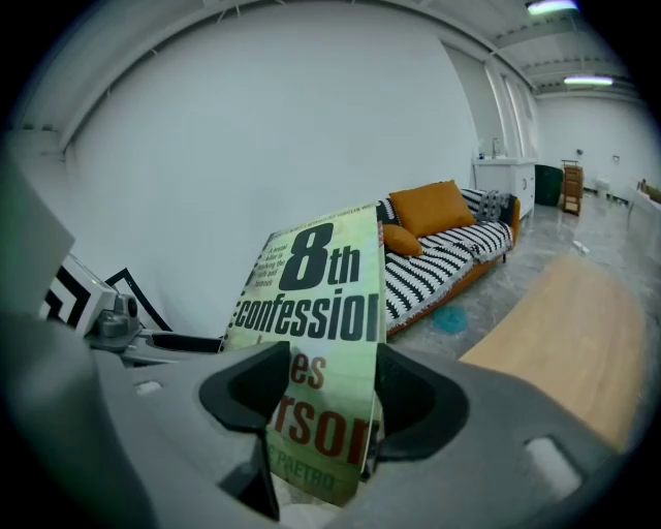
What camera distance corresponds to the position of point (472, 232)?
2.472 feet

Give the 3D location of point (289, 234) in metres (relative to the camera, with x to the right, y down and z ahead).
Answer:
(-0.046, -0.035, 0.163)

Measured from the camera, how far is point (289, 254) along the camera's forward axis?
0.482ft

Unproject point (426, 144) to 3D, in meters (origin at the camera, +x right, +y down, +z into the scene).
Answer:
(0.758, -0.994, 0.968)

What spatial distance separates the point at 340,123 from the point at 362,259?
115.1 cm

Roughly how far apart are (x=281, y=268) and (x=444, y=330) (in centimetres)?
95.6

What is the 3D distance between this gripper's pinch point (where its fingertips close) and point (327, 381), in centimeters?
3.1

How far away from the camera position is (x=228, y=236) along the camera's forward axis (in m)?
0.915

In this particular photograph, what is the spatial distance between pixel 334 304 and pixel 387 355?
4.9 centimetres

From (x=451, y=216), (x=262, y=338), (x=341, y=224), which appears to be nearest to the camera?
(x=262, y=338)

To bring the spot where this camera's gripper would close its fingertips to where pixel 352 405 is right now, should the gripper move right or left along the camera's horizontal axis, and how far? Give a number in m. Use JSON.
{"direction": "right", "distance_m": 0.018}

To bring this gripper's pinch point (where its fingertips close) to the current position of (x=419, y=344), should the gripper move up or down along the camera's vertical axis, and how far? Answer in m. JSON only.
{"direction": "down", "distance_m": 0.369}

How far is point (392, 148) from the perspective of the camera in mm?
936

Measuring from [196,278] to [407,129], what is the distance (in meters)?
1.941

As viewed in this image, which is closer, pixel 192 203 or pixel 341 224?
pixel 341 224

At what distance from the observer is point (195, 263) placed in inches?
36.04

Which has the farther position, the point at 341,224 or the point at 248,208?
the point at 248,208

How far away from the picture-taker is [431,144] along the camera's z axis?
97.5cm

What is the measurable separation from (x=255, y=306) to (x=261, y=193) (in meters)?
0.961

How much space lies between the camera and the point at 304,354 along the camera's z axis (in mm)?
96

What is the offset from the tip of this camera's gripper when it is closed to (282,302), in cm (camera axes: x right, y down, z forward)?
(-3.4, -2.4, 1.6)

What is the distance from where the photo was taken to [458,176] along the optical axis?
1140 millimetres

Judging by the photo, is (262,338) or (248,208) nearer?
(262,338)

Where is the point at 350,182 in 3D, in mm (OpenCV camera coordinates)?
(122, -565, 975)

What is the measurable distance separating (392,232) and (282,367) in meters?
0.830

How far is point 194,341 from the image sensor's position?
127mm

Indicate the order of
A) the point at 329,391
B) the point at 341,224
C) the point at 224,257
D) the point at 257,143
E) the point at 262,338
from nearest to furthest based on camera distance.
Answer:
1. the point at 329,391
2. the point at 262,338
3. the point at 341,224
4. the point at 257,143
5. the point at 224,257
